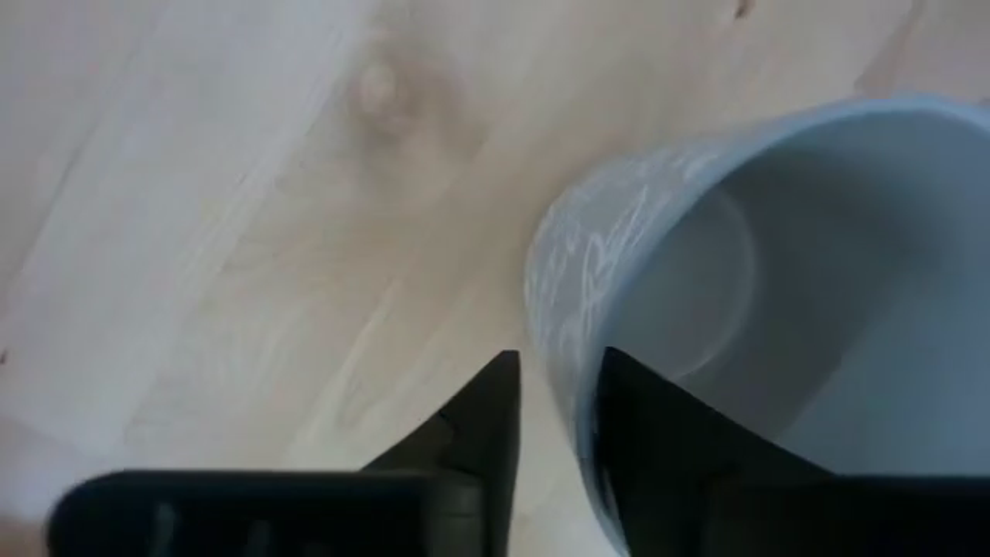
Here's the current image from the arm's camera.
What's the left-right separation from the fingertips to the grey mug at (774, 294)?
=> 8 centimeters right
How far is it, along the gripper's heading, from the fingertips to the grey mug at (774, 294)?
=> 6 centimeters
